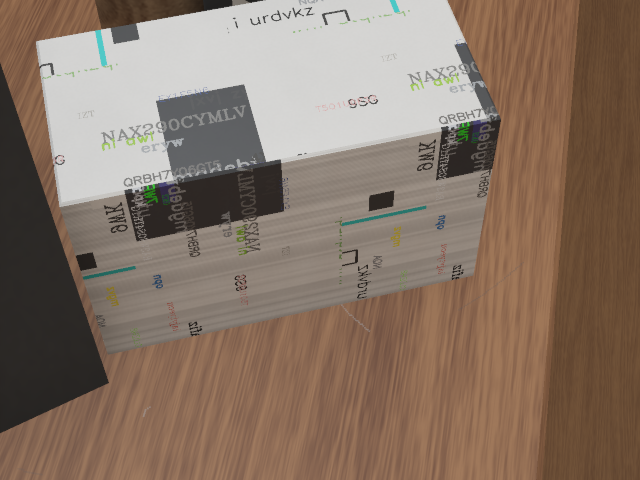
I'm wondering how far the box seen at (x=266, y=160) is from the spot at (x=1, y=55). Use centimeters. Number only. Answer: 18.4
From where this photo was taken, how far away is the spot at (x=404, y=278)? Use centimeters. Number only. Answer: 37.6
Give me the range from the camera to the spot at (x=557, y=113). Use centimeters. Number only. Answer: 42.8
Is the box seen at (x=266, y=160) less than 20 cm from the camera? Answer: Nope.
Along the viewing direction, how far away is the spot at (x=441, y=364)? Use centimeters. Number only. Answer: 36.6
